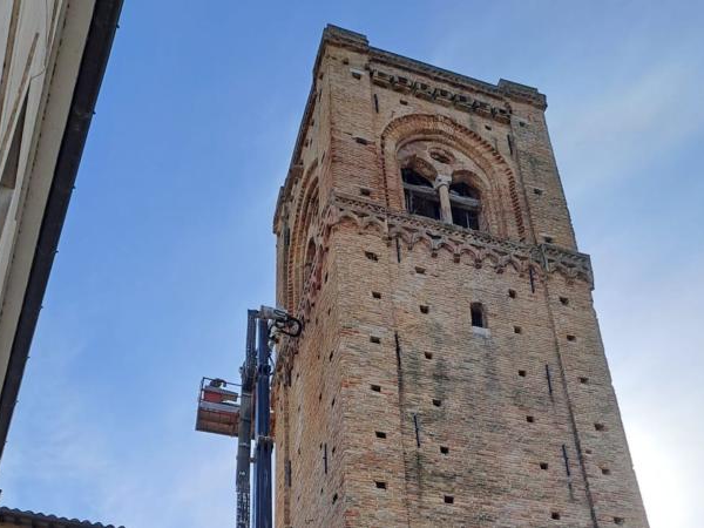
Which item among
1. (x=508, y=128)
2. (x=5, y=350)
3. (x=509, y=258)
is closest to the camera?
(x=5, y=350)

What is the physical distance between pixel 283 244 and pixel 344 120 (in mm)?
4840

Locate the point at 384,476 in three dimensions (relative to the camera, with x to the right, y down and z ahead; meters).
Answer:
(0.47, 3.07, 13.78)

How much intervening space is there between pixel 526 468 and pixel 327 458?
3.11m

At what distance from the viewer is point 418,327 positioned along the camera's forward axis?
1611cm

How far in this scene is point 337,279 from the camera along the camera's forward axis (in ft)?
53.7

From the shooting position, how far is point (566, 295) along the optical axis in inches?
709

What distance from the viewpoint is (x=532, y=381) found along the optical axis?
16.2 metres

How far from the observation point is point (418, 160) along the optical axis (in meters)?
20.2

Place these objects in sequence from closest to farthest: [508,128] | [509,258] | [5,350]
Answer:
[5,350]
[509,258]
[508,128]

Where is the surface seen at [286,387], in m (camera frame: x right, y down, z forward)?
(-1.35, 2.56, 19.82)

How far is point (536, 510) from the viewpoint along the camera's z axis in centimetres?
1434

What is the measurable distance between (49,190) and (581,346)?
11.6 metres

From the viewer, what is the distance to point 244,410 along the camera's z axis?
18977mm

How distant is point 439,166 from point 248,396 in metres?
6.24

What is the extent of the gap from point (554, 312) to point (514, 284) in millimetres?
898

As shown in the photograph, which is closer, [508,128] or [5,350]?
[5,350]

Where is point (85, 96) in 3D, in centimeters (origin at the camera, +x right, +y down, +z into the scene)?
(-202, -126, 727)

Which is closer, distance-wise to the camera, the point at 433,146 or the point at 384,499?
the point at 384,499

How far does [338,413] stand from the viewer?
14.8 m

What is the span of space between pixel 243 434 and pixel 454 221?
6053mm

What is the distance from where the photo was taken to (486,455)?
48.2 feet

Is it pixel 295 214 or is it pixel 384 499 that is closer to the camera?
pixel 384 499
